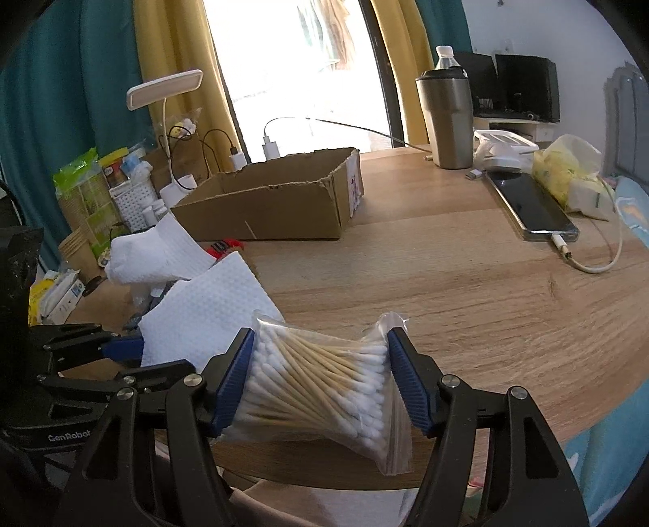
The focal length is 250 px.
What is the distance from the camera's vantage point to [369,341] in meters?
0.11

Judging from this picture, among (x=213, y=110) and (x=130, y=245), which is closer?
(x=130, y=245)

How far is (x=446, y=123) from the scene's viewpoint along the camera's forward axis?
30.0 centimetres

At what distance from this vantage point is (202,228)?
0.33 m

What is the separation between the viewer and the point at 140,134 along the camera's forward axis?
0.57 metres

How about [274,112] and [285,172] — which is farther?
[274,112]

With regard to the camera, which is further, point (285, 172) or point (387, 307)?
point (285, 172)

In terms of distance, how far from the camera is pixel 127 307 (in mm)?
260

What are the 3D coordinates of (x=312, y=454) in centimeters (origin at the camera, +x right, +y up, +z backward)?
(-0.4, -9.9, -10.4)

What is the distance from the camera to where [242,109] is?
5.744ft

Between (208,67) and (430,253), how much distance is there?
73.1 centimetres

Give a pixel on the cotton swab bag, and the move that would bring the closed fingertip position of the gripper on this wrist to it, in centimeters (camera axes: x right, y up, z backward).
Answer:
(320, 384), offset (-0.1, -1.3, 3.3)

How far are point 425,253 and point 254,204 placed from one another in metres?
0.18

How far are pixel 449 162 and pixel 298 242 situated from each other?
0.28 metres

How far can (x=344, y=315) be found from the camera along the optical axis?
0.585ft

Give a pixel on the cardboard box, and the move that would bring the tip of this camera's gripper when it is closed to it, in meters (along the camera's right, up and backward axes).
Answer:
(268, 203), offset (-0.055, 0.100, -0.120)

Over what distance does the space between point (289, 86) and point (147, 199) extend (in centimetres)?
163.3

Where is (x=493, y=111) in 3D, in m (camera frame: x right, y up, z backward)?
(0.971, 0.864, -0.952)

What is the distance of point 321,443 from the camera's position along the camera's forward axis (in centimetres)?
10.8
